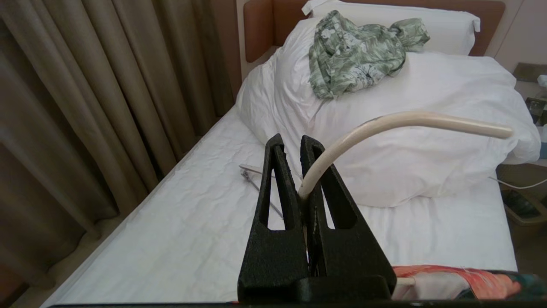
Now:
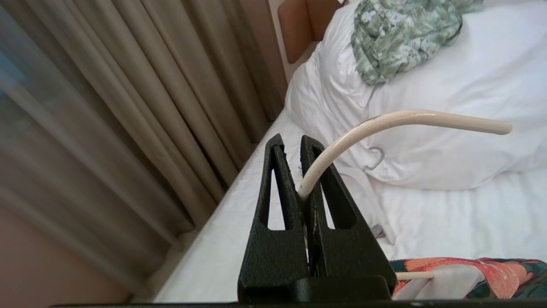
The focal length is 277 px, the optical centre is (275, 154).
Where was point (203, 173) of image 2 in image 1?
[137, 158]
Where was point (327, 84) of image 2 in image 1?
[280, 89]
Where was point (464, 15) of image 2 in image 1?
[407, 53]
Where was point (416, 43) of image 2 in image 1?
[365, 68]
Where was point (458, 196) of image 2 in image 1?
[379, 213]
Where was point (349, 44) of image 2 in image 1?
[307, 56]
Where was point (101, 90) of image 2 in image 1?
[25, 45]
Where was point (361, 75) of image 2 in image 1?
[313, 87]
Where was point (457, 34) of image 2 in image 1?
[400, 68]
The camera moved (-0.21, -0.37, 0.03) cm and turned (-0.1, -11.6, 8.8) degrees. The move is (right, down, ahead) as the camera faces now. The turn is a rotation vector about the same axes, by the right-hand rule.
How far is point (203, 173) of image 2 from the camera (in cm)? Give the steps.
Match in image 1: (137, 158)
Lens distortion: small
With the camera's turn undone = (137, 158) rotated by (0.1, 11.6, -8.8) degrees = (203, 173)
Shift in x = 203 - 203 = 0 px, too small to triangulate
Depth ≈ 177.8 cm
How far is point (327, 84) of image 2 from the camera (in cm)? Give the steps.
Match in image 1: (280, 89)
Lens distortion: small
With the camera's turn undone = (280, 89) rotated by (0.1, 11.6, -8.8) degrees = (326, 83)
Shift in x = 326 - 327 = -1 px, too small to triangulate
Depth ≈ 102.3 cm
